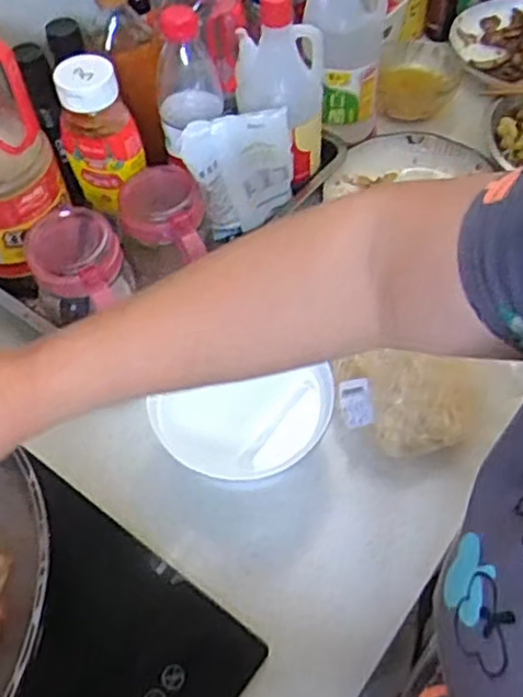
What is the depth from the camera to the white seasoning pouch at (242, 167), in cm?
70.0
